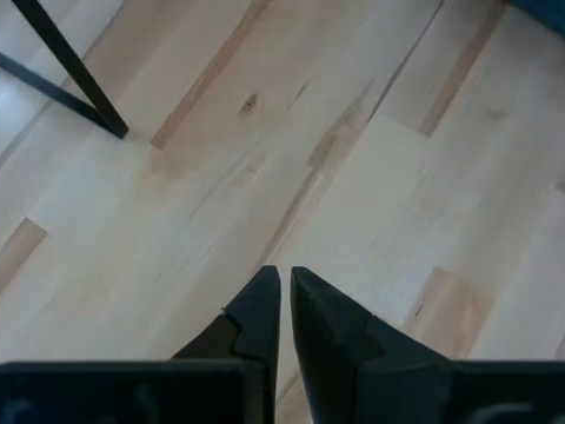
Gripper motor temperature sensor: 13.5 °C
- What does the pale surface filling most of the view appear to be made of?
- It appears to be made of wood.
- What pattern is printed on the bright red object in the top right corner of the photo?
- That object is blue, not red.
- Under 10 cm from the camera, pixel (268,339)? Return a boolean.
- true
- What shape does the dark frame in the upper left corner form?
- The dark bars meet at an angle, forming a pointed V shape.
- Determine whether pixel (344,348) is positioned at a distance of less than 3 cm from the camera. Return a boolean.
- false
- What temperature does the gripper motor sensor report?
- The gripper motor sensor reports 13.5 °C.
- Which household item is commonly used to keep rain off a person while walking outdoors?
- An umbrella.
